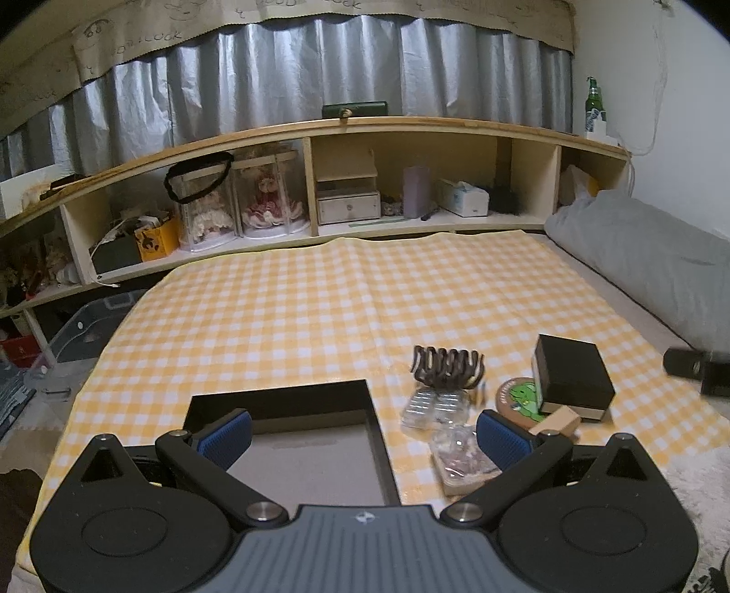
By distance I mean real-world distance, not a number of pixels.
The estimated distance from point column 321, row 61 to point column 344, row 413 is one hundred two centimetres.
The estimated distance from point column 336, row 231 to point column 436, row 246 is twenty-five centimetres.
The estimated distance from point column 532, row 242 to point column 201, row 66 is one hundred fourteen centimetres.
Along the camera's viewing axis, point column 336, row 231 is eighty-three centimetres out.
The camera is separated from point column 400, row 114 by ninety-four centimetres.
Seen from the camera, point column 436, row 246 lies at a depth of seventy-eight centimetres.
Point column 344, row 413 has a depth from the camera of thirty-eight centimetres.
